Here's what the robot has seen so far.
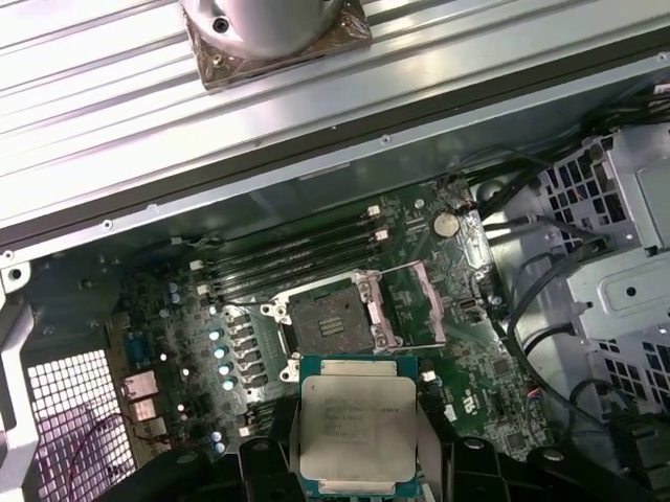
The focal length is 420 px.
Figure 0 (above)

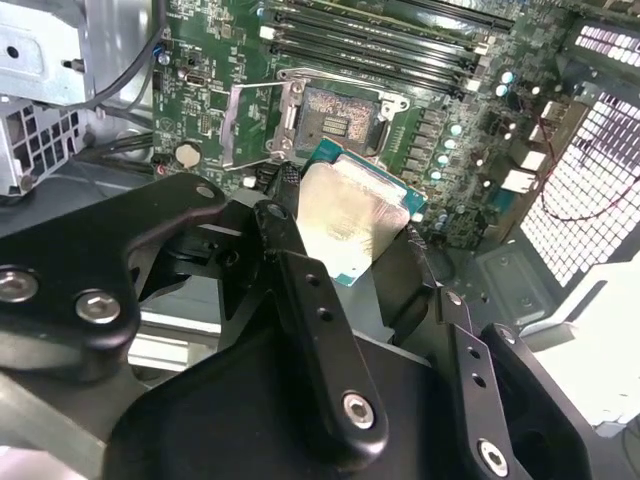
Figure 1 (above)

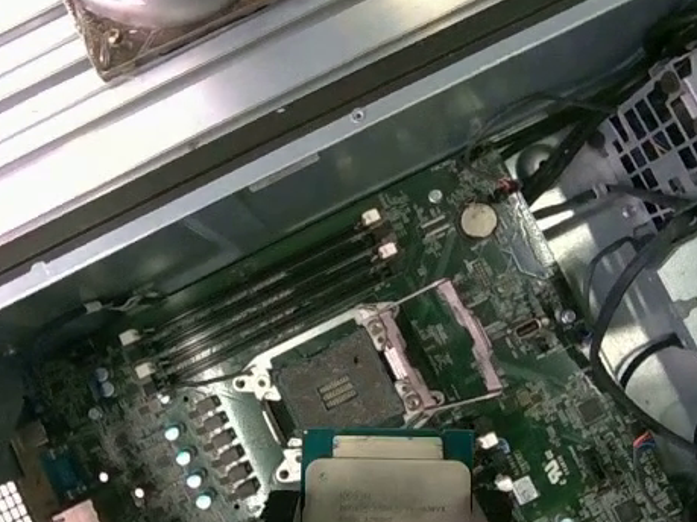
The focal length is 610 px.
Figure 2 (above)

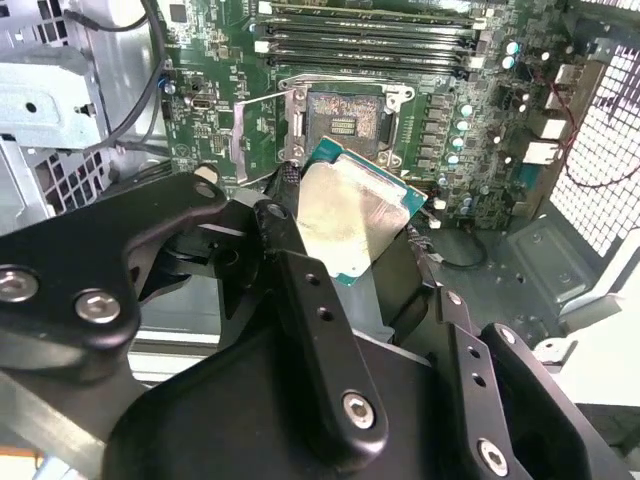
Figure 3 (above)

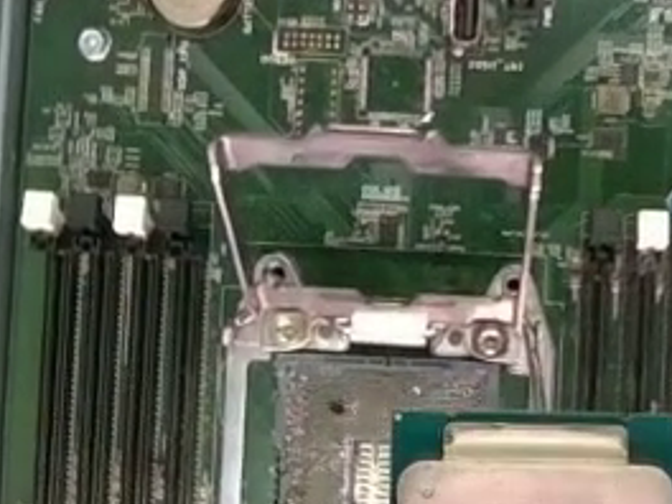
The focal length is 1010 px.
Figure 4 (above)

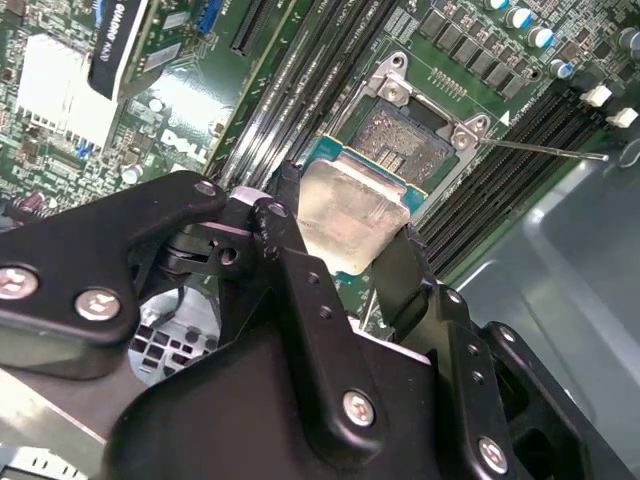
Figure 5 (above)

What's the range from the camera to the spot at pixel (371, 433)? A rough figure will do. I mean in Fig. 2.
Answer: The scene depth at the spot at pixel (371, 433) is 16cm.
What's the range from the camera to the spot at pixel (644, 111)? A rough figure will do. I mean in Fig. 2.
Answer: In camera coordinates, the spot at pixel (644, 111) has a depth of 31cm.
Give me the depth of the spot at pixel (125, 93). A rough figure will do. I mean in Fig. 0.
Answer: The scene depth at the spot at pixel (125, 93) is 38cm.
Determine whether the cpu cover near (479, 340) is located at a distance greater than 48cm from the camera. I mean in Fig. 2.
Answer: no
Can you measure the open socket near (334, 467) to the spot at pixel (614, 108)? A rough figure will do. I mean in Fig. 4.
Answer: In the real scene, the open socket near (334, 467) and the spot at pixel (614, 108) are separated by 10cm, point to point.
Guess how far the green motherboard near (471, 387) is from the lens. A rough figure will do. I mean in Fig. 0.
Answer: From the lens, the green motherboard near (471, 387) is about 33cm away.
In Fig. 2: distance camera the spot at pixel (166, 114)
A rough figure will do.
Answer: Seen from the camera, the spot at pixel (166, 114) lies at a depth of 38cm.
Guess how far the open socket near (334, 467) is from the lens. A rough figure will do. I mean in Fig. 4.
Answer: From where the picture was taken, the open socket near (334, 467) is about 24cm away.
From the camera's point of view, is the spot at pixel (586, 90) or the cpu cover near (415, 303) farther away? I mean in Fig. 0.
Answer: Given the cpu cover near (415, 303) and the spot at pixel (586, 90), the farther one from the lens is the cpu cover near (415, 303).
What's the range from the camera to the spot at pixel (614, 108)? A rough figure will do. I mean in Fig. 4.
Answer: The estimated depth of the spot at pixel (614, 108) from the camera is 23cm.
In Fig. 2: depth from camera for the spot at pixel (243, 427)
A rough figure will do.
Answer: The spot at pixel (243, 427) sits 33cm from the camera.
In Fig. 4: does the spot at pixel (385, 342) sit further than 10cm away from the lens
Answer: yes
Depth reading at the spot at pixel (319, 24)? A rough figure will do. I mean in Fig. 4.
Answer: The distance from the camera to the spot at pixel (319, 24) is 24cm.
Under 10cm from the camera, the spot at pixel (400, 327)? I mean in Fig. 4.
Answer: no
